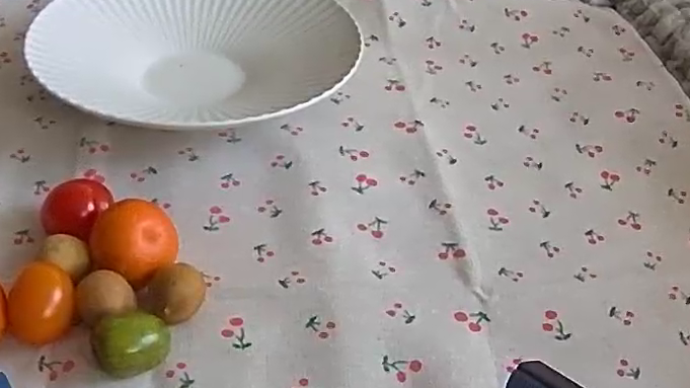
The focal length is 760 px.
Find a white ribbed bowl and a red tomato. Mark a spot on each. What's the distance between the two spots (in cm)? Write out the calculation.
White ribbed bowl: at (188, 44), depth ≈ 52.5 cm
Red tomato: at (70, 208), depth ≈ 36.6 cm
Gap across the image ≈ 11.9 cm
Depth gap = 52.5 - 36.6 = 15.9 cm
Distance = √(gap across the image² + depth gap²) = √(11.9² + 15.9²) = 19.9 cm
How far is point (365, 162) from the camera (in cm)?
44.4
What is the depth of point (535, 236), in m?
0.395
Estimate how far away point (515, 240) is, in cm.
39.3
